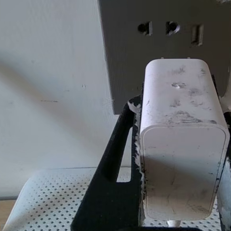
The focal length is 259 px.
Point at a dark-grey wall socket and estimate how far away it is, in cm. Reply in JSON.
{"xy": [171, 30], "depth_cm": 16.2}
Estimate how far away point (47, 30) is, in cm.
16.8
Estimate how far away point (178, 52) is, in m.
0.17
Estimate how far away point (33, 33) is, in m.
0.17
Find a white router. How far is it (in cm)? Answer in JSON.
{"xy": [46, 209], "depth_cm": 21.0}
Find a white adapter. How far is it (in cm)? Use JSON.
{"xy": [182, 129], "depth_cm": 8.6}
